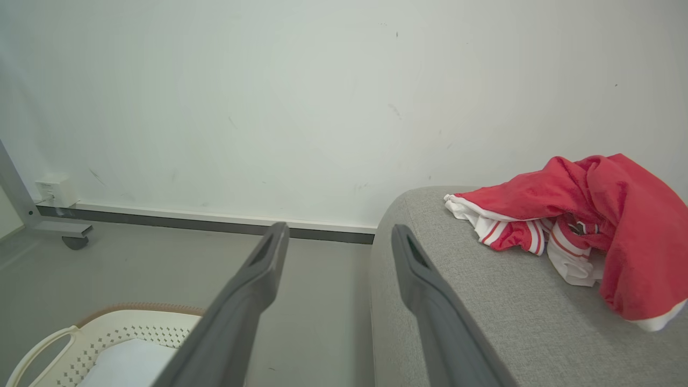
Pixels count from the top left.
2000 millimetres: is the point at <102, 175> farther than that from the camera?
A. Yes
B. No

B.

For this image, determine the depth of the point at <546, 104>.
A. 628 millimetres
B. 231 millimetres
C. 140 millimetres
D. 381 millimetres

A.

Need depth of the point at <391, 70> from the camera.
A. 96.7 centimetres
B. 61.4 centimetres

B.

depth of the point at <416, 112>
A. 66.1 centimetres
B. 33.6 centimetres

A.

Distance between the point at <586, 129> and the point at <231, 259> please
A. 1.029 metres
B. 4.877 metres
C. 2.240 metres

A.

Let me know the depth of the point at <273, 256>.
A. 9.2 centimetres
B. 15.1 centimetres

A.

